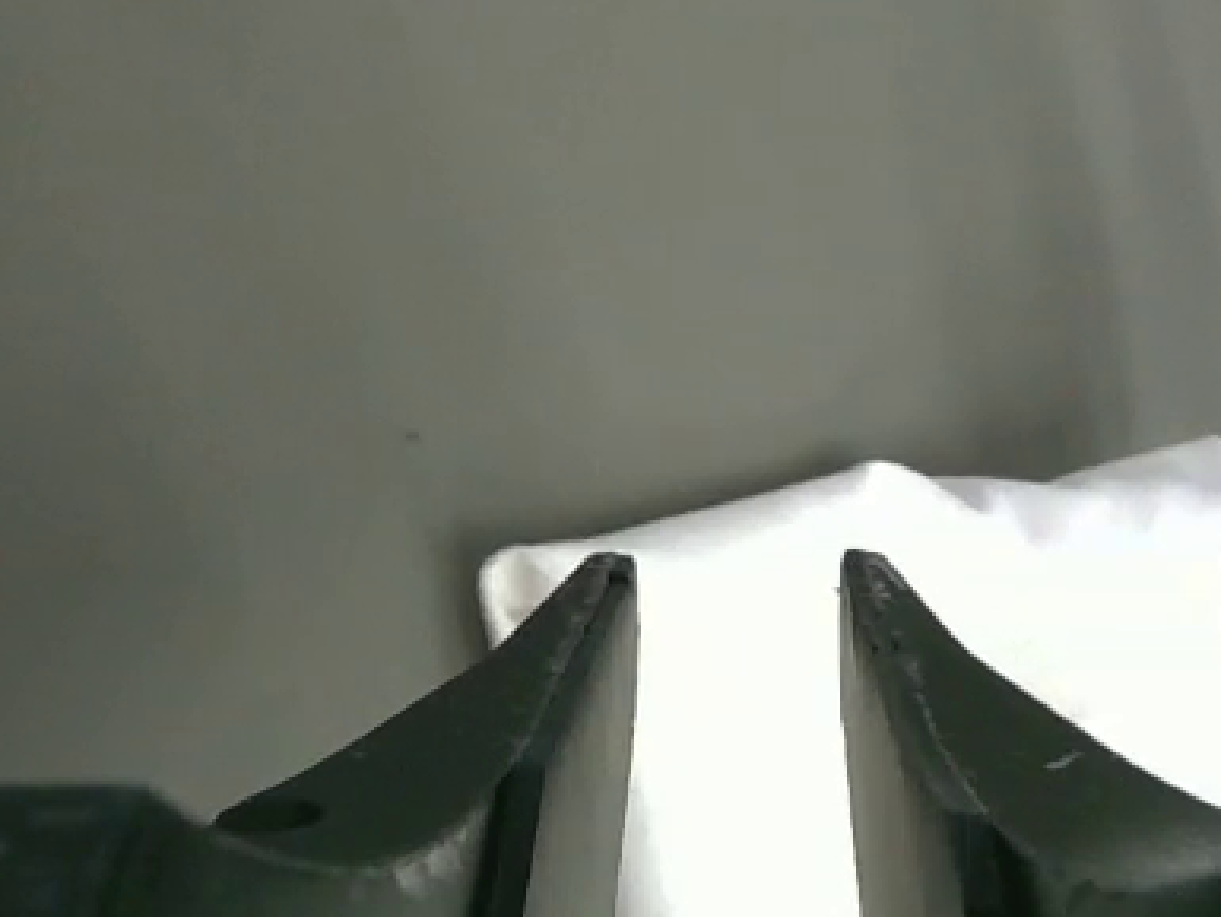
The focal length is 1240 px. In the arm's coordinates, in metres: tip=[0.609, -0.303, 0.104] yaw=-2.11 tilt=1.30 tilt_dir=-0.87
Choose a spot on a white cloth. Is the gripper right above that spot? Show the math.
White cloth: at (1095, 588)
Going straight down, the gripper lands at: (389, 627)
Gap right in the picture ≈ 0.191 m
Gap up in the picture ≈ 0.024 m
Picture right, in the arm's axes = (cos(yaw), sin(yaw)) = (cos(-2.11), sin(-2.11)) = (-0.513, -0.858)
Picture up, in the arm's axes = (-sin(yaw), cos(yaw)) = (0.858, -0.513)
Move = gap right × picture right + gap up × picture up = 0.191 × (-0.513, -0.858) + 0.024 × (0.858, -0.513) = (-0.077, -0.176) m
Target = tip + move = (0.609, -0.303) + (-0.077, -0.176) = (0.532, -0.479) m
Length of the move = √((-0.077)² + (-0.176)²) = 0.192 m
Lined up (within 0.02 m)? 0.192 ≥ 0.02, so no
